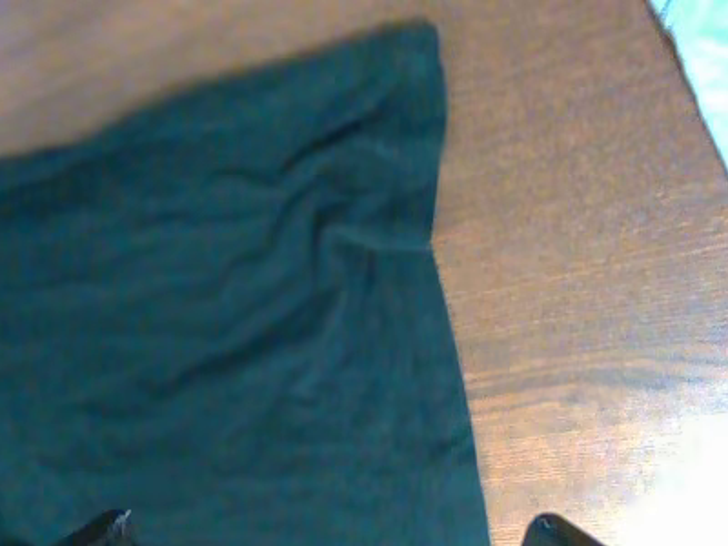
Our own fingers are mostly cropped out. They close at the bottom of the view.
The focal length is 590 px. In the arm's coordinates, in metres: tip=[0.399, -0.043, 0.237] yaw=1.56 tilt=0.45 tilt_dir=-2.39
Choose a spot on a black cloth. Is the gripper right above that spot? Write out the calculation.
Black cloth: pixel (182, 366)
Spot straight below the gripper: (472, 341)
Gap right in the image ~ -0.189 m
Gap up in the image ~ -0.027 m
Image right, in the arm's axes = (cos(yaw), sin(yaw)) = (cos(1.56), sin(1.56)) = (0.011, 1.000)
Image up, in the arm's axes = (-sin(yaw), cos(yaw)) = (-1.000, 0.011)
Move = gap right * image right + gap up * image up = -0.189 * (0.011, 1.000) + (-0.027) * (-1.000, 0.011) = (0.025, -0.189) m
Goal = tip + move = (0.399, -0.043) + (0.025, -0.189) = (0.424, -0.232) m
Length of the move = sqrt(0.025**2 + (-0.189)**2) = 0.191 m
Lined up (within 0.02 m)? 0.191 >= 0.02, so no
